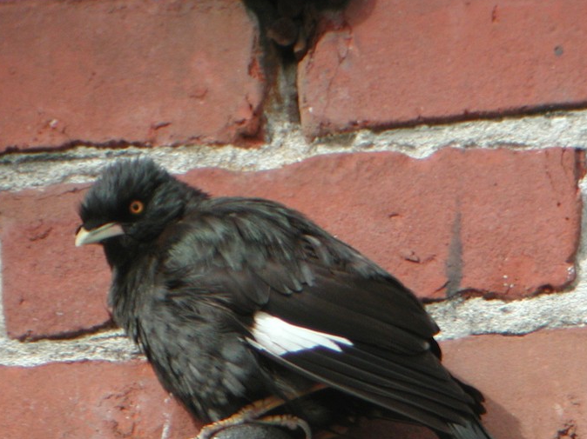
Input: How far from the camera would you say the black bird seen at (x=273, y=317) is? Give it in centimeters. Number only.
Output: 69.9
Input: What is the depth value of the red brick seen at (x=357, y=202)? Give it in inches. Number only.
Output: 27.9
